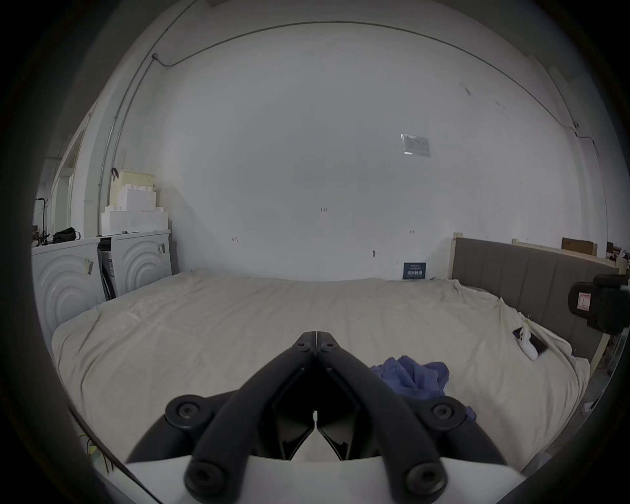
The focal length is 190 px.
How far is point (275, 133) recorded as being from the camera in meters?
1.137

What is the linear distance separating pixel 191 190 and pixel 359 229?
1351 mm

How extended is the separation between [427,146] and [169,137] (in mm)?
2279

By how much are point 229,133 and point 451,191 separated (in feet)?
5.677

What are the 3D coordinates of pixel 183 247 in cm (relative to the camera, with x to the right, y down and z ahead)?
(-111.8, -4.6, 132.6)

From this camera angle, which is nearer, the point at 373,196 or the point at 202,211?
the point at 373,196

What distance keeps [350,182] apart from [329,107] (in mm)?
609

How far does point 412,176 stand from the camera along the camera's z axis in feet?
3.613

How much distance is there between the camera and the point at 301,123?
3.647ft

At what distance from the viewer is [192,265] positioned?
1.338 meters

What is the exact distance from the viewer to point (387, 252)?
1.190 meters

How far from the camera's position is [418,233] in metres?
1.152

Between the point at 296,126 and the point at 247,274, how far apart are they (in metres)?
1.127

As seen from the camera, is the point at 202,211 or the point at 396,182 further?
the point at 202,211

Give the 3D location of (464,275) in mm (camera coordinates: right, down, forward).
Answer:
(916, 143, 906)

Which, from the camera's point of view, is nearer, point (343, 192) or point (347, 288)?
point (347, 288)

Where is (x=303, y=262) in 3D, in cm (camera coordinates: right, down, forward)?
(-8.1, 6.7, 124.6)

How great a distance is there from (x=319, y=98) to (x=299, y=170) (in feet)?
1.993

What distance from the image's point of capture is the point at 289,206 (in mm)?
1205

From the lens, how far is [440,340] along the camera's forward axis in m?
0.459

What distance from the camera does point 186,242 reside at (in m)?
1.317
